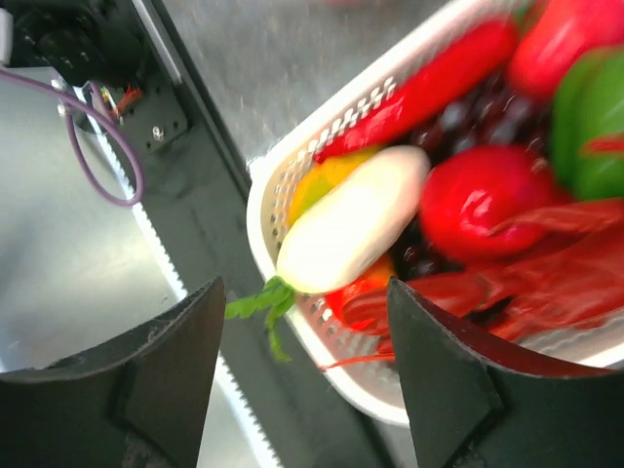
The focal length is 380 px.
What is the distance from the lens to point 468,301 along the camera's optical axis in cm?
20.6

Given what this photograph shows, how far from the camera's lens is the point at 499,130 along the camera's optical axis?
0.800ft

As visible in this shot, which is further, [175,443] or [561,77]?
[561,77]

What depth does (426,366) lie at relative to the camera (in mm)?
99

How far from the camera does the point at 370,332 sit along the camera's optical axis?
9.72 inches

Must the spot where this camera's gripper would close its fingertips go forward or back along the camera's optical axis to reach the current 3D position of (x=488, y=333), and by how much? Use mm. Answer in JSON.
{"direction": "back", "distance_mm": 60}

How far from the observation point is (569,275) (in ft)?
0.658

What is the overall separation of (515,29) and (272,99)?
8.21 inches

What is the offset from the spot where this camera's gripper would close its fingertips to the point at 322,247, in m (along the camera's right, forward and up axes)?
(0.010, 0.096, 0.013)

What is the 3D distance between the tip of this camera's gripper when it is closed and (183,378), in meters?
0.061

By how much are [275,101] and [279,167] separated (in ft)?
0.361

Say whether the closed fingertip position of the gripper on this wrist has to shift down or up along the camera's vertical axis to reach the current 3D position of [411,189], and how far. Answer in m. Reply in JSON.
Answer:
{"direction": "up", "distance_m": 0.050}

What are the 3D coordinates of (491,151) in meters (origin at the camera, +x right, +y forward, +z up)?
(0.105, 0.219, 0.048)

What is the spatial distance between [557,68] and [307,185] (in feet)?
0.595

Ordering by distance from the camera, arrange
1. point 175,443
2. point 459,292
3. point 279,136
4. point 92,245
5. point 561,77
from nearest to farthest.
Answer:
point 175,443 → point 459,292 → point 561,77 → point 279,136 → point 92,245

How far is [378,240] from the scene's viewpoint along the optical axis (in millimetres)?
247

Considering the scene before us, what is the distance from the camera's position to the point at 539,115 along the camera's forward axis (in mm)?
241

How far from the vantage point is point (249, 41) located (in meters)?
0.364

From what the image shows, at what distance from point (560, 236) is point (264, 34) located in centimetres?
30.2

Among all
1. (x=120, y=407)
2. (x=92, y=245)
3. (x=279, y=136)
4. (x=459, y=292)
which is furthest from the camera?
(x=92, y=245)

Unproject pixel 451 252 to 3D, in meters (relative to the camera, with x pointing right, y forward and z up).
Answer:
(0.086, 0.232, -0.010)

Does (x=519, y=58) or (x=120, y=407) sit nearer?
(x=120, y=407)

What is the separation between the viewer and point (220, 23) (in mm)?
370

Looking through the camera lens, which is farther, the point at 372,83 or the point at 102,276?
the point at 102,276

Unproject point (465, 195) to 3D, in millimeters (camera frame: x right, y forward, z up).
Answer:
(87, 213, 22)

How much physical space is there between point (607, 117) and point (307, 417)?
369 millimetres

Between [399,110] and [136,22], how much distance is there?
12.04 inches
